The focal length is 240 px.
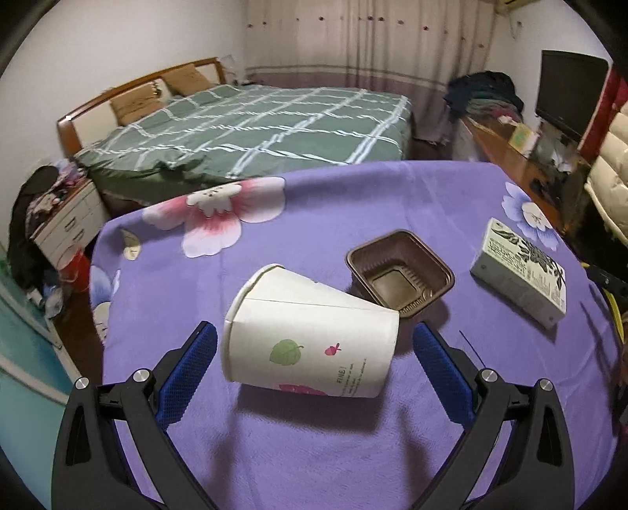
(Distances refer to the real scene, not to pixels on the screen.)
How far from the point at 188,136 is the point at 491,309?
4.402ft

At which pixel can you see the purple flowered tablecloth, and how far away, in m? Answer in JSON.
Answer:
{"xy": [353, 204], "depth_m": 0.263}

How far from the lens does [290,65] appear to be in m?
2.287

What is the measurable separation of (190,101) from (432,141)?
8.394 ft

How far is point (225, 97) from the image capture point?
1733 millimetres

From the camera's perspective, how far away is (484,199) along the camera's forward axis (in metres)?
0.275

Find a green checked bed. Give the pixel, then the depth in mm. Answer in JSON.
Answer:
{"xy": [251, 130], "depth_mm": 968}

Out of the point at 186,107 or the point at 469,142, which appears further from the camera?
the point at 186,107

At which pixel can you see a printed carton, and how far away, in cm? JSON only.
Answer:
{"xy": [517, 270], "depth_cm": 15.9}

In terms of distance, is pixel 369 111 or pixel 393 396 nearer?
pixel 393 396

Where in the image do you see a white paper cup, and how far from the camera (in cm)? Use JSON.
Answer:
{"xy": [309, 334], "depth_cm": 11.2}

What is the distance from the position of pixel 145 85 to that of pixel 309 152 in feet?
6.301

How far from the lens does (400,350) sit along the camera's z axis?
15.5 centimetres

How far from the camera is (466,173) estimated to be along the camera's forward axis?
301 millimetres

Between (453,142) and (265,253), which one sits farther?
(453,142)

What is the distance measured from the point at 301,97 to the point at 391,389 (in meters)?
1.854

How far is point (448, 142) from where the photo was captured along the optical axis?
213.3 centimetres

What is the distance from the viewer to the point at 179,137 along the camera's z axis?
3.316 ft

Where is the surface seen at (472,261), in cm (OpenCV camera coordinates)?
(16.3, 0.3, 20.7)

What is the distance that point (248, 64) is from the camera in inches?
93.45

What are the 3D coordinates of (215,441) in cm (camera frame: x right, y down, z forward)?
(-6.1, 11.6, 11.2)

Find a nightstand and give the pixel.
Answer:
(66, 227)

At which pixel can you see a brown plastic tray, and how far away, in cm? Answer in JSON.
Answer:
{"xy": [400, 270], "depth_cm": 20.1}
